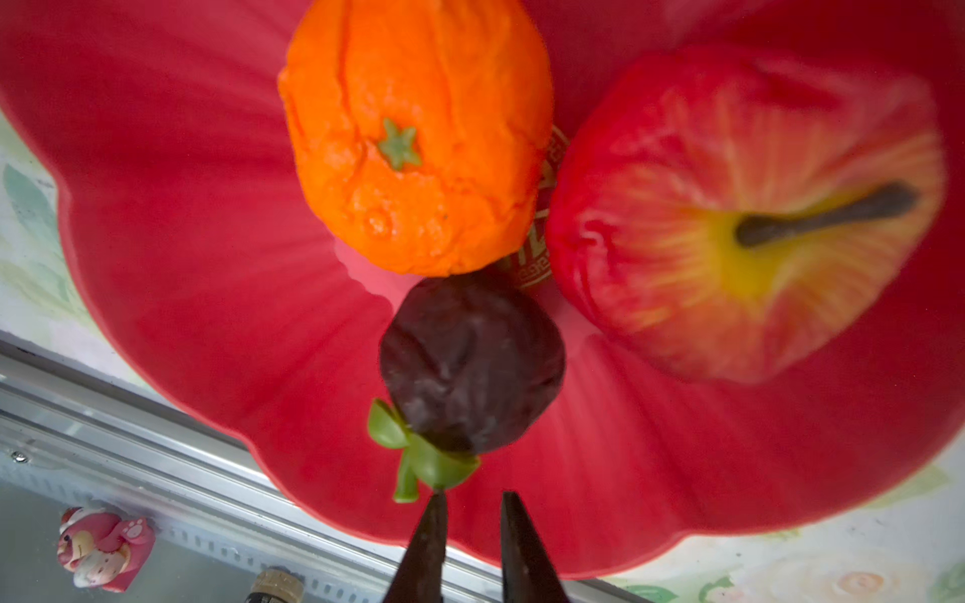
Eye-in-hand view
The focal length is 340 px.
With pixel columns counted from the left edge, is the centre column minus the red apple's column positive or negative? negative
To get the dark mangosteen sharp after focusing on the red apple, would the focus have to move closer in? no
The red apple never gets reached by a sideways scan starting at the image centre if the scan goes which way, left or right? left
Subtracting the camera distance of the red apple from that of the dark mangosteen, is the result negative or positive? positive
